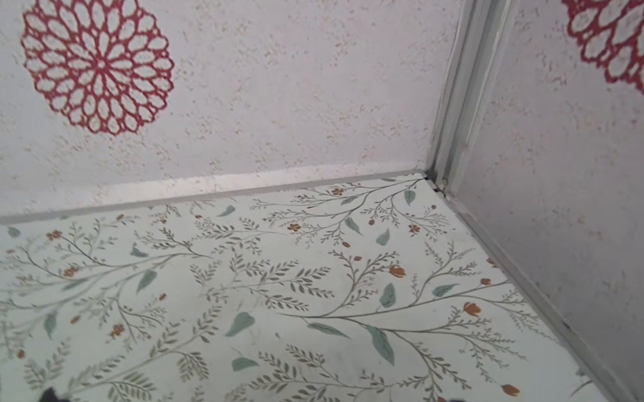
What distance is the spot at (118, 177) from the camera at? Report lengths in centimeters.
49.0 centimeters, roughly.

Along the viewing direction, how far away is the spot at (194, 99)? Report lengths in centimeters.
46.5 centimeters, roughly.

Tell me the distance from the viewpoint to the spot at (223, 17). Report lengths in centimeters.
42.7 centimeters.

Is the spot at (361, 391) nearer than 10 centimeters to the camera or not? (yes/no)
no

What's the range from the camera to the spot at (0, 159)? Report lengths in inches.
It's roughly 16.9 inches from the lens.

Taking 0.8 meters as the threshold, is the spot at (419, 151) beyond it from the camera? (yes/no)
no

